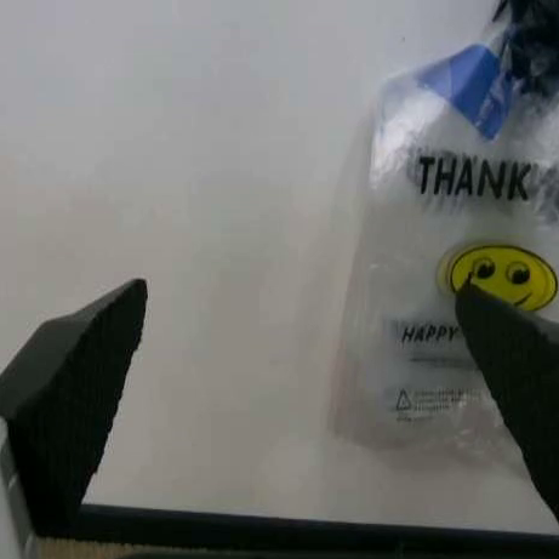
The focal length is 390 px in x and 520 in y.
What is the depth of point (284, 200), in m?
0.46
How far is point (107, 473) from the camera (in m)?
0.56
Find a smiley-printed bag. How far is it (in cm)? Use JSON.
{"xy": [513, 182], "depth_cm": 42.4}
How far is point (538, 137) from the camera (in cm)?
41.2
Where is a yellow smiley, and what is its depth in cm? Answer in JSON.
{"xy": [513, 273], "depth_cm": 44.6}
